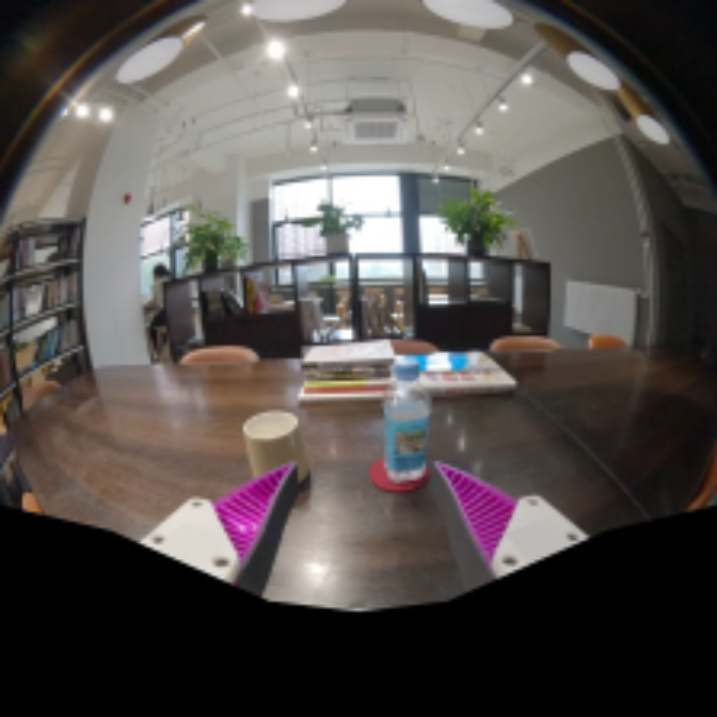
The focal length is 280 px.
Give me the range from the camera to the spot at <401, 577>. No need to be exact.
Approximately 0.2 metres.

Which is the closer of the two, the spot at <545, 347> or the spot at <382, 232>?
The spot at <545, 347>.

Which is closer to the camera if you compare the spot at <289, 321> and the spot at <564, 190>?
The spot at <289, 321>.

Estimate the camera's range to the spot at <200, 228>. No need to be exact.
Approximately 1.7 metres.

